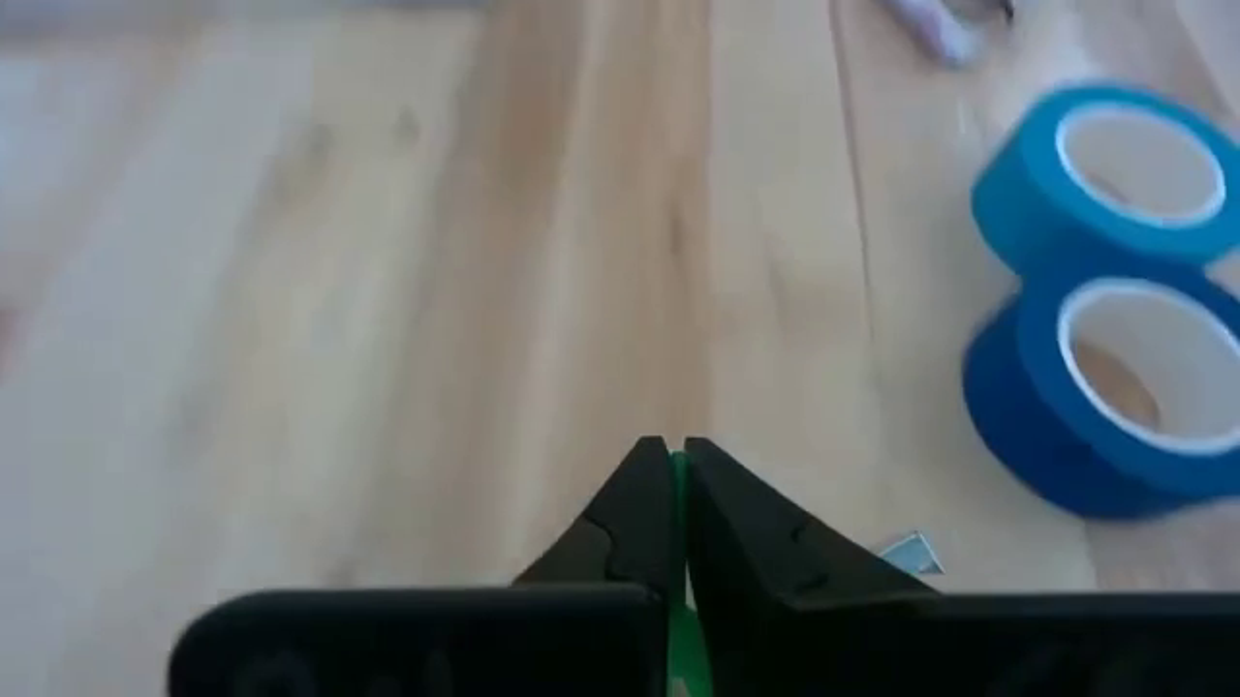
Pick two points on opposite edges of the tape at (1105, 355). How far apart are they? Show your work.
Physical span: about 6.5 cm
Opposite edges: (1101, 248), (1101, 515)
Span in pixels = 515 - 248 = 267 px
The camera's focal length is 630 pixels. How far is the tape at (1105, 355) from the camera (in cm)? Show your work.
Depth = focal length * physical span / span in pixels = 630 * 6.5 / 267 = 15.3 cm
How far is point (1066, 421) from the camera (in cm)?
12.9
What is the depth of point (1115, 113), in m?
0.176
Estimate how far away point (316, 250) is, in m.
0.170
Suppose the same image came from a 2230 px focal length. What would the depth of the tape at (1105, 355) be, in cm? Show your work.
Depth = focal length * physical span / span in pixels = 2230 * 6.5 / 267 = 54.3 cm
